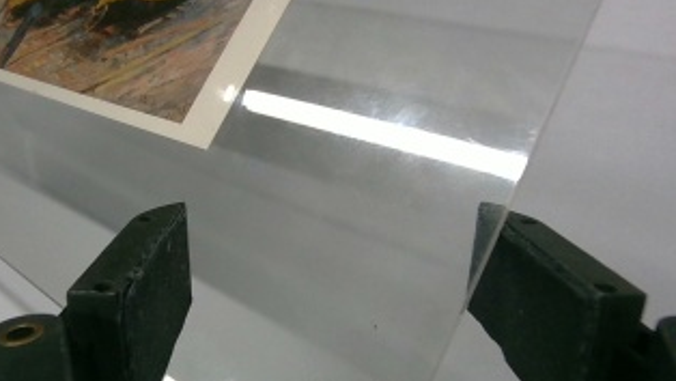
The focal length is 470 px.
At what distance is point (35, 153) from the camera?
0.25 metres

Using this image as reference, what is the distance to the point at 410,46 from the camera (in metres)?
0.25

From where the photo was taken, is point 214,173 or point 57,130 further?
point 57,130

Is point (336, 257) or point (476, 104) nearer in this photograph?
point (336, 257)

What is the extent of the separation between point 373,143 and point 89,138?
15.7cm

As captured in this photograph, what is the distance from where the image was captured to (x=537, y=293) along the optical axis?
0.09 metres

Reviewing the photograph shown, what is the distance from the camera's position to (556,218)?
175mm

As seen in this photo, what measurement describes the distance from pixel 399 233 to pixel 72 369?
0.14m

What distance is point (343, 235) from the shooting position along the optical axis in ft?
0.60

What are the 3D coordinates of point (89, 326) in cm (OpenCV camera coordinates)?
(-3.6, 2.0, 6.5)

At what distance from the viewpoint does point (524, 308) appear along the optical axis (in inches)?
3.48

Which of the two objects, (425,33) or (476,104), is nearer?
(476,104)

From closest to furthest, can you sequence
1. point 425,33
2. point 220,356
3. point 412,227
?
point 220,356 < point 412,227 < point 425,33

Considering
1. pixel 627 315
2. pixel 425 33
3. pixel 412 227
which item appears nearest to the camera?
pixel 627 315

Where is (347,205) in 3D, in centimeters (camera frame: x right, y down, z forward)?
(0.4, 0.6, 19.2)

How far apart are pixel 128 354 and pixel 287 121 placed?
0.17m

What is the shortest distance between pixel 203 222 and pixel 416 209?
89 millimetres

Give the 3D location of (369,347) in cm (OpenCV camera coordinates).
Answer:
(1.0, 5.2, 15.4)

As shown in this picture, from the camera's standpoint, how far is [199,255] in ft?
0.62

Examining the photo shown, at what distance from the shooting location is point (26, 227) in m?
0.21

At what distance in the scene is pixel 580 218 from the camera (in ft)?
0.57

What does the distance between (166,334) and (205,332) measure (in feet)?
0.28

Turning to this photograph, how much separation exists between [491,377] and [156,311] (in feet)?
0.35
